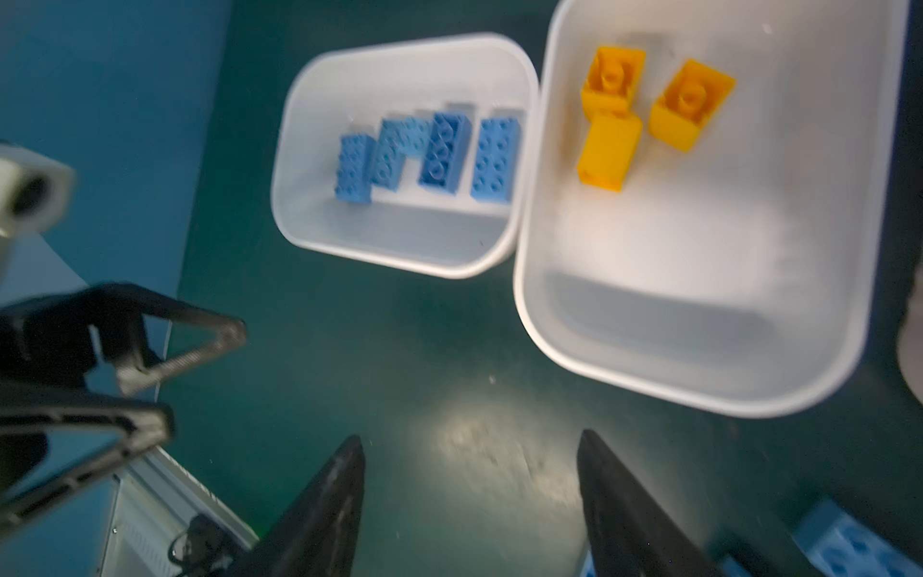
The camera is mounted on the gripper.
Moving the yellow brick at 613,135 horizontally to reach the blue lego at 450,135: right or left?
left
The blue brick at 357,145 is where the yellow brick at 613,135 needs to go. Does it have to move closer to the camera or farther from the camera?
farther
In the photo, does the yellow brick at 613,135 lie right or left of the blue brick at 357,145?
right
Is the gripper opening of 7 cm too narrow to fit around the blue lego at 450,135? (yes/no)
No
